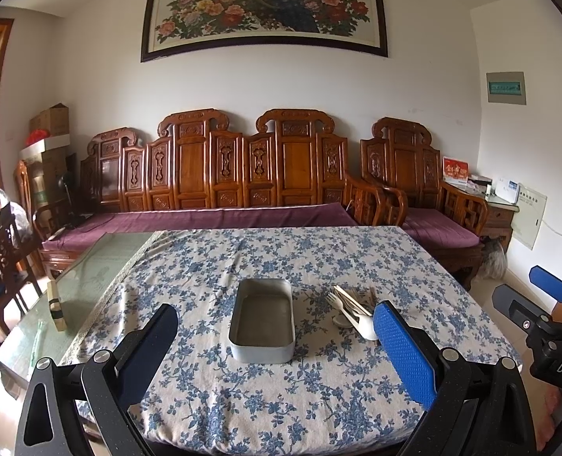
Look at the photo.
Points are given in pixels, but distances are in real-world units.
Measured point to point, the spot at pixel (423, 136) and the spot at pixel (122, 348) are 79.4 inches apart.
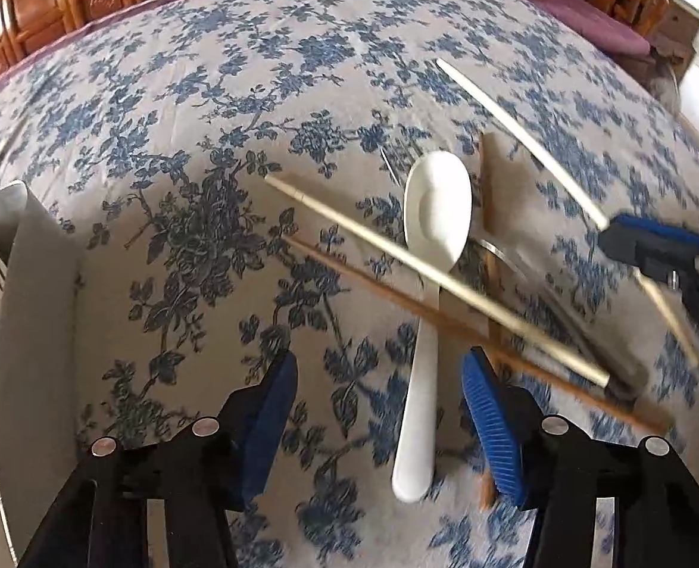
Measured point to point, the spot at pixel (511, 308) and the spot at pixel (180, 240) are 6.5 inches apart.
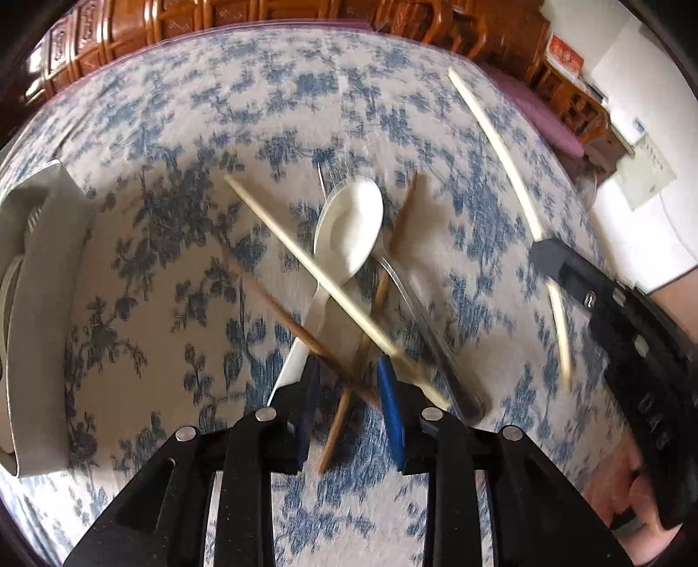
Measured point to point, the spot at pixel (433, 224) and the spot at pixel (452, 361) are 3.6 inches apart.
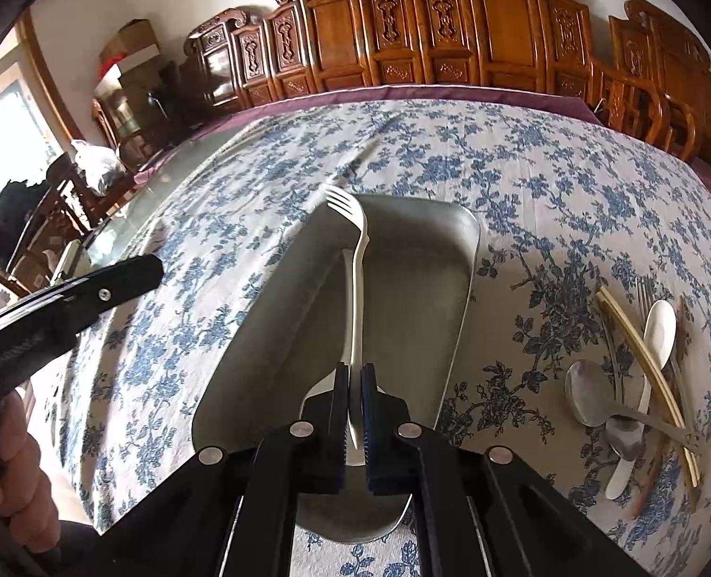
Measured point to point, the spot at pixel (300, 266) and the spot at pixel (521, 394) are 6.9 inches apart.
